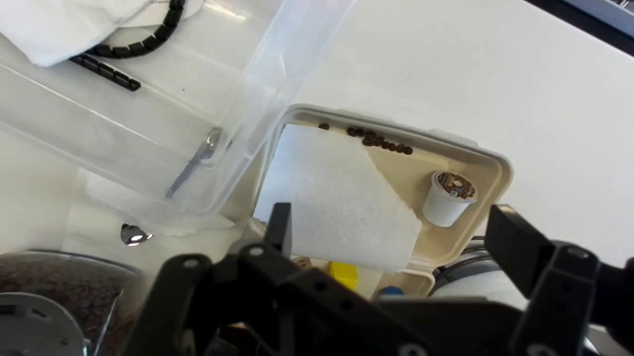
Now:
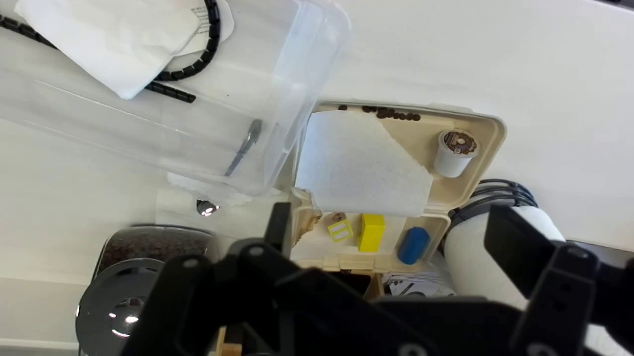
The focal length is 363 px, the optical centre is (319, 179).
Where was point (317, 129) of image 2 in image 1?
[290, 146]
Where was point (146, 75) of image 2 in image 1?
[76, 43]
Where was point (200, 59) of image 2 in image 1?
[153, 35]
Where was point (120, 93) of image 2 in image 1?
[33, 57]
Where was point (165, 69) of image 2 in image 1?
[105, 42]
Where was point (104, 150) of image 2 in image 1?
[4, 141]
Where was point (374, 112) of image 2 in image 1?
[360, 138]
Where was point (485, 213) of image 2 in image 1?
[475, 276]
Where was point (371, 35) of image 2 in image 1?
[368, 43]
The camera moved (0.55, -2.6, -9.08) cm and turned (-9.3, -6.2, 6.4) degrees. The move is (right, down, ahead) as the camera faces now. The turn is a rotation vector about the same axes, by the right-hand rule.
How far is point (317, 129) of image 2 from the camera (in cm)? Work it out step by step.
Same point in image 1: (290, 146)
Lens distortion: small
Without the rotation = (290, 146) rotated by (9.3, 6.2, -6.4) degrees = (322, 87)
Parallax in y = 87 - 129 = -42 px
Pixels from centre = 87 - 179 = -92 px
Depth = (focal length * move down - pixels from centre * move ahead) / parallax = (363 * (-2.6) - (-92) * (-9.08)) / (-42) = (-943.8 - 835.36) / (-42) = -1779.16 / (-42) = 42.4 cm
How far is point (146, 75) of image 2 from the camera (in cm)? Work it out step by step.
Same point in image 1: (76, 43)
Lens distortion: small
Without the rotation = (76, 43) rotated by (9.3, 6.2, -6.4) degrees = (99, 10)
Parallax in y = 10 - 75 = -65 px
Pixels from centre = 10 - 179 = -169 px
Depth = (focal length * move down - pixels from centre * move ahead) / parallax = (363 * (-2.6) - (-169) * (-9.08)) / (-65) = (-943.8 - 1534.52) / (-65) = -2478.32 / (-65) = 38.1 cm
